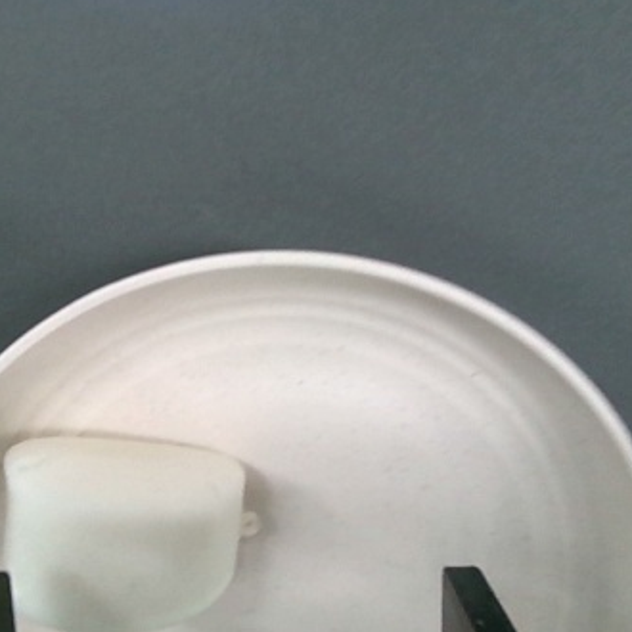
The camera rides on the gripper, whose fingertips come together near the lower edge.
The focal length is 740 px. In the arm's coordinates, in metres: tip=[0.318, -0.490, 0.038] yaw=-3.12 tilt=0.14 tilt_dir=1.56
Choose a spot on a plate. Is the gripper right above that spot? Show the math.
Plate: pixel (426, 426)
Where the gripper would land: (239, 540)
Gap right in the image ~ 0.051 m
Gap up in the image ~ 0.029 m
Image right, in the arm's axes = (cos(yaw), sin(yaw)) = (cos(-3.12), sin(-3.12)) = (-1.000, -0.022)
Image up, in the arm's axes = (-sin(yaw), cos(yaw)) = (0.022, -1.000)
Move = gap right * image right + gap up * image up = 0.051 * (-1.000, -0.022) + 0.029 * (0.022, -1.000) = (-0.050, -0.030) m
New position = tip + move = (0.318, -0.490) + (-0.050, -0.030) = (0.268, -0.520) m
Distance to move = sqrt((-0.050)**2 + (-0.030)**2) = 0.058 m
Lined up (within 0.02 m)? 0.058 >= 0.02, so no
